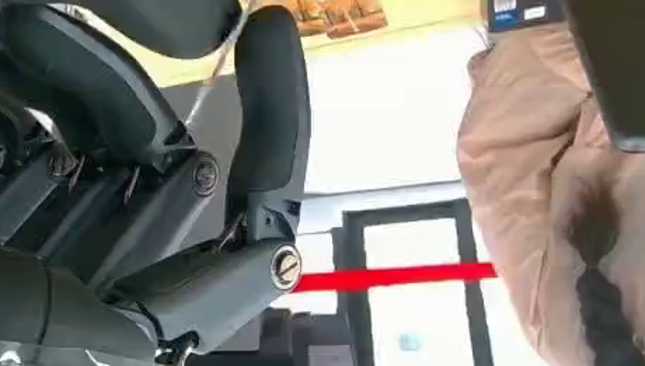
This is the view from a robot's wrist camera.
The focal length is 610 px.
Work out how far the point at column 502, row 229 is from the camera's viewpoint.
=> 89.5 centimetres
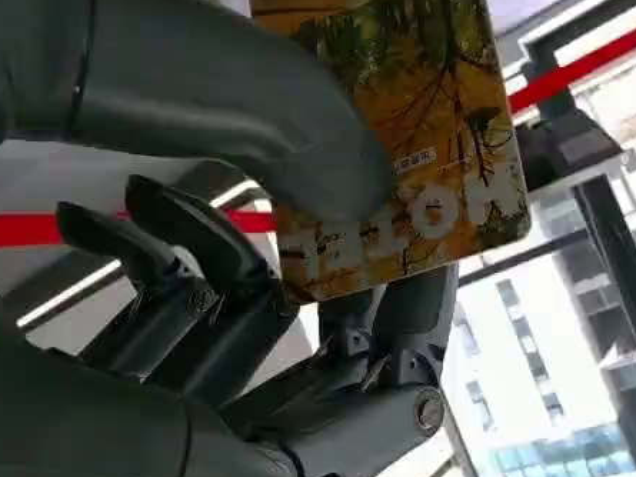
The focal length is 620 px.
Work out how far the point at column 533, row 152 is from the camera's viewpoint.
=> 97.1 centimetres
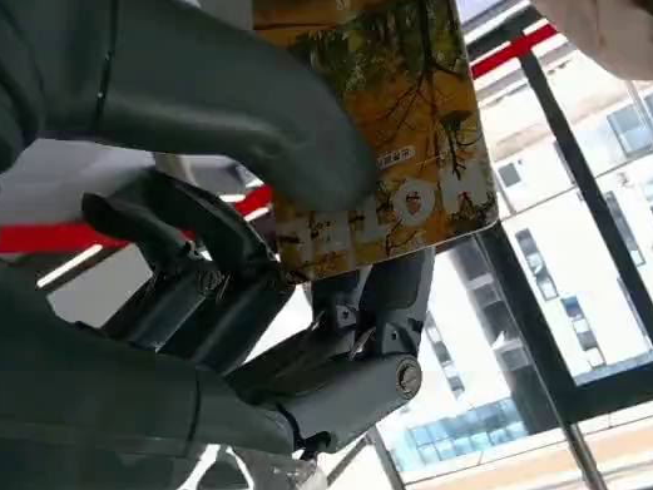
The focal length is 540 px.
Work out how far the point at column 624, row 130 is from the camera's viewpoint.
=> 296.9 centimetres
